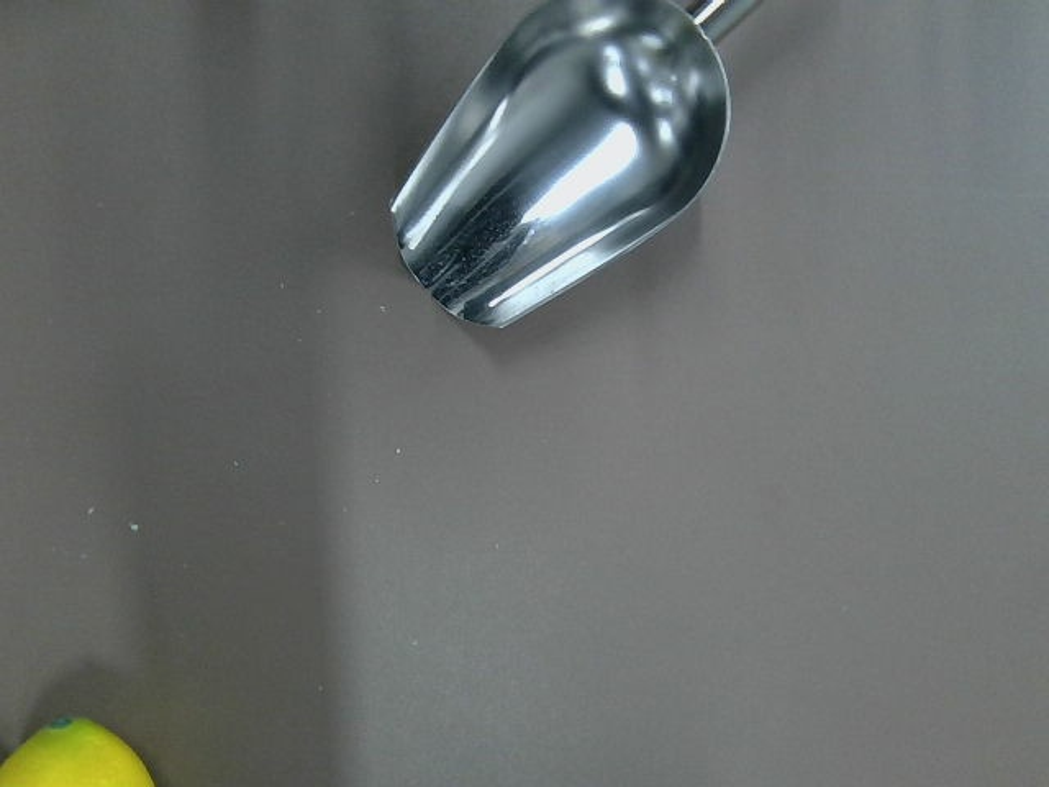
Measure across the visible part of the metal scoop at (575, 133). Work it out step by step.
Real size ≈ 9.5 cm
Endpoints: (489, 64), (675, 214)
Size in the image = √((675 − 489)² + (214 − 64)²) = 239 px
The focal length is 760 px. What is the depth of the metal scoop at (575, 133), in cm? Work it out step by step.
Depth = focal length × real size ÷ size in the image = 760 × 9.5 ÷ 239 = 30.2 cm
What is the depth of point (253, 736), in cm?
33.7
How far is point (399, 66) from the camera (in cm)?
32.7
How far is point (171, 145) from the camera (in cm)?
32.2
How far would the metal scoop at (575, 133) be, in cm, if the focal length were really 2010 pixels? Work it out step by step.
Depth = focal length × real size ÷ size in the image = 2010 × 9.5 ÷ 239 = 79.9 cm
